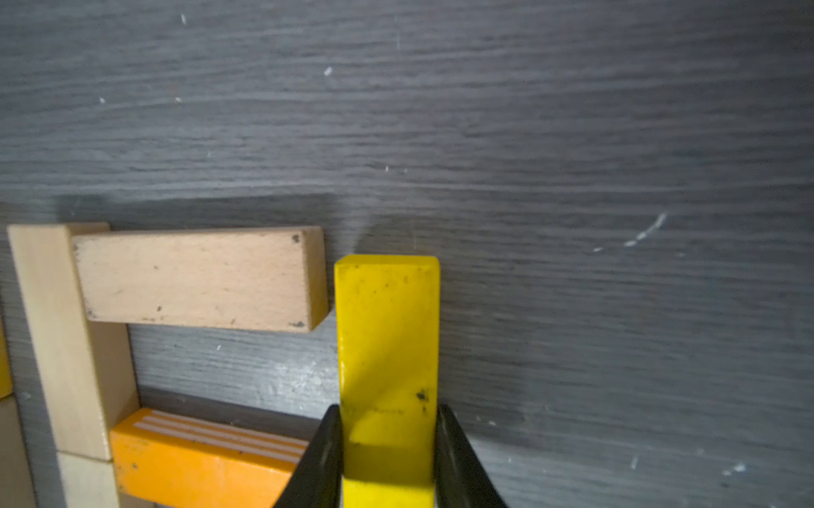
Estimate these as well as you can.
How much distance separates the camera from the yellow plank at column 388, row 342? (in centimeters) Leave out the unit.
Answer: 7.9
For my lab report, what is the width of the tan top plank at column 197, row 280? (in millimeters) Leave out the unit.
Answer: 30
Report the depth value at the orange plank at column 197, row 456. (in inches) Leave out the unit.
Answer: 4.2
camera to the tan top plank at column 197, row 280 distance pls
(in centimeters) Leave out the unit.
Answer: 9.2
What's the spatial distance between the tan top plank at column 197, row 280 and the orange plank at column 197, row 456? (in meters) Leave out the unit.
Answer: 0.066
